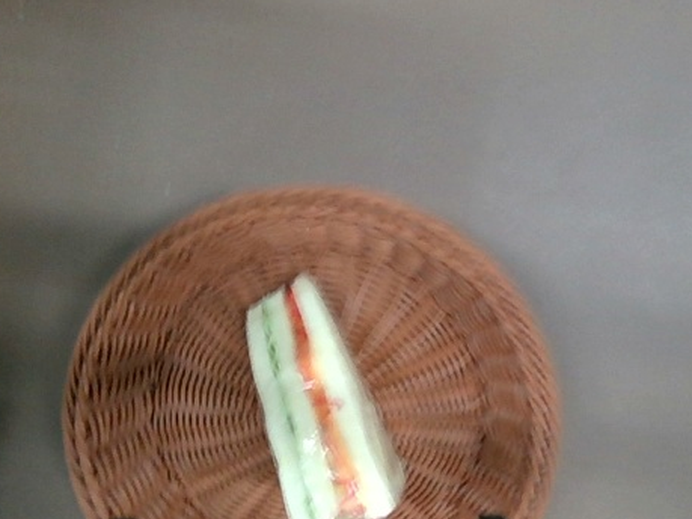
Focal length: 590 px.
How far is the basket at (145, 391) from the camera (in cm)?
34.4
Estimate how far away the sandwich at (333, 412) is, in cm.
30.6
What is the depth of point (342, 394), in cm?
29.4
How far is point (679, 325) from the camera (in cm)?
39.8
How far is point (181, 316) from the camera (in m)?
0.372
